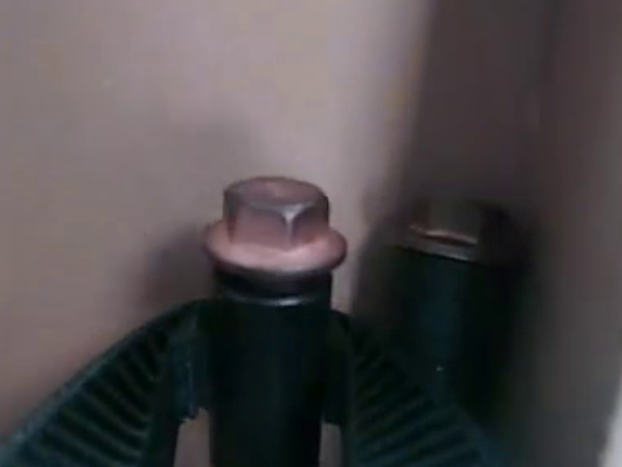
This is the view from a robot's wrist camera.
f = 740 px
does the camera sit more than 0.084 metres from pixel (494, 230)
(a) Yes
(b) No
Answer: a
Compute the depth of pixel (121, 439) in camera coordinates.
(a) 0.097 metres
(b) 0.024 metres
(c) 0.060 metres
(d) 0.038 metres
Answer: a
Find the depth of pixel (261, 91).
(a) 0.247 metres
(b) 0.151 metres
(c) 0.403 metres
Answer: b
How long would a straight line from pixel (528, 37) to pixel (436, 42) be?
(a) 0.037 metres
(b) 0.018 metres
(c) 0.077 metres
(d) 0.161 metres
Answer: b
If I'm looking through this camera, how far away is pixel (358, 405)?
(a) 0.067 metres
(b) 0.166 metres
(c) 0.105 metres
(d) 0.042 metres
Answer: c
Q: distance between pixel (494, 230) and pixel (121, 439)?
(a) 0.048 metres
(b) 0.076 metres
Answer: b
